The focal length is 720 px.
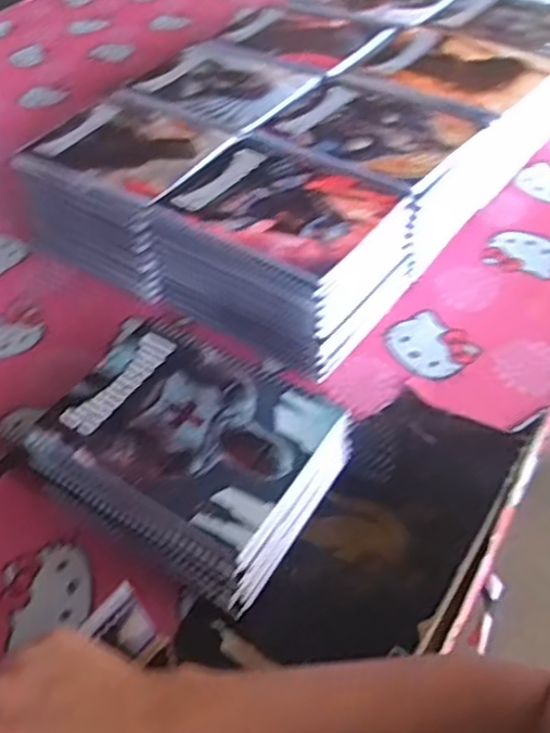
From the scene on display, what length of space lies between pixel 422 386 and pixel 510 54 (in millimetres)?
454

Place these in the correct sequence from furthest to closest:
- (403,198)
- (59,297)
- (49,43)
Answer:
(49,43), (59,297), (403,198)

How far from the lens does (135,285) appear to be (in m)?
0.763

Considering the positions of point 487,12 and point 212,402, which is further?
point 487,12

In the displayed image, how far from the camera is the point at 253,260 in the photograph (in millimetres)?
643

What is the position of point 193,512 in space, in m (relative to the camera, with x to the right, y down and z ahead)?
(-0.057, 0.101, 0.510)

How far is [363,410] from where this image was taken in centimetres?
66.8

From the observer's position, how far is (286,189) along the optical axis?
2.303 feet

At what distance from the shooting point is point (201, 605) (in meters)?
0.547

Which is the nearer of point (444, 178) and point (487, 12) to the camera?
point (444, 178)

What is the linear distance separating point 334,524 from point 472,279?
33.4cm

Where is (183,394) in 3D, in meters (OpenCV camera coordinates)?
(-0.074, 0.022, 0.581)

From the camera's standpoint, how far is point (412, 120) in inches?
30.81

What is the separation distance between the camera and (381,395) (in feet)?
2.223

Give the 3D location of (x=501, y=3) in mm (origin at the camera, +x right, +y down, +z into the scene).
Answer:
(309, -496, 981)

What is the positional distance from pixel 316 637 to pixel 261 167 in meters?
0.445

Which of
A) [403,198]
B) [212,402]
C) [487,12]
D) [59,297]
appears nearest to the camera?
[212,402]

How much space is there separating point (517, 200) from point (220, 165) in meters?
0.391

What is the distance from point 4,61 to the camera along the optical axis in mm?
1198

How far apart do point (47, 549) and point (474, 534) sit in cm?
33.7

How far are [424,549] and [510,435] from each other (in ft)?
0.469

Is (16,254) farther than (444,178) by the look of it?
Yes

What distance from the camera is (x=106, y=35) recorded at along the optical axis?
50.05 inches
